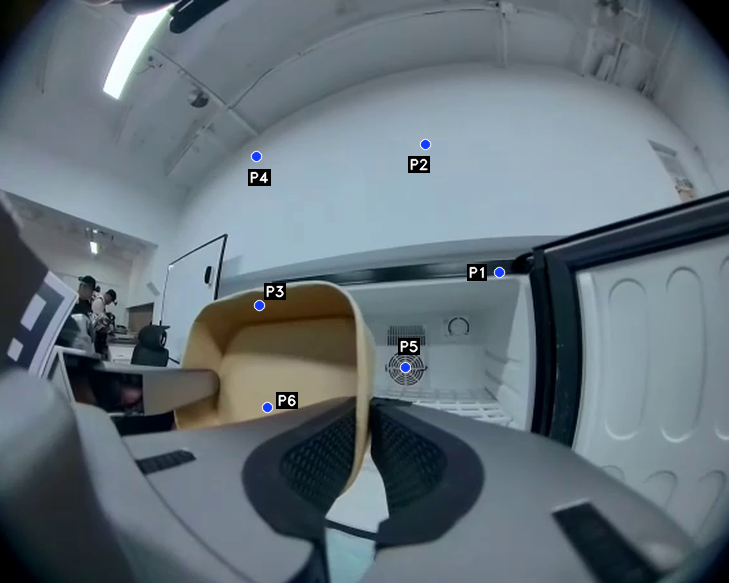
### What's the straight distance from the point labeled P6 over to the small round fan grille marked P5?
about 35.6 centimetres

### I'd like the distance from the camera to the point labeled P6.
about 12.9 centimetres

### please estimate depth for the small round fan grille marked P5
about 42.8 centimetres

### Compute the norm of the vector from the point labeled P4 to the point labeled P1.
about 212.8 centimetres

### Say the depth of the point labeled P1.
about 22.1 centimetres

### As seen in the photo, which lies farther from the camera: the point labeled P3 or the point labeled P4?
the point labeled P4

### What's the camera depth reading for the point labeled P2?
about 87.1 centimetres

